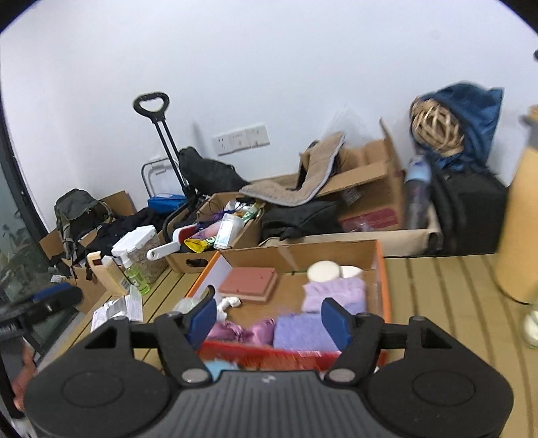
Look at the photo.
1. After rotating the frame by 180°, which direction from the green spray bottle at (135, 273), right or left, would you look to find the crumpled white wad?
left
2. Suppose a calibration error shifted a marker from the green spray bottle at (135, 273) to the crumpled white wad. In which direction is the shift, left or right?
right
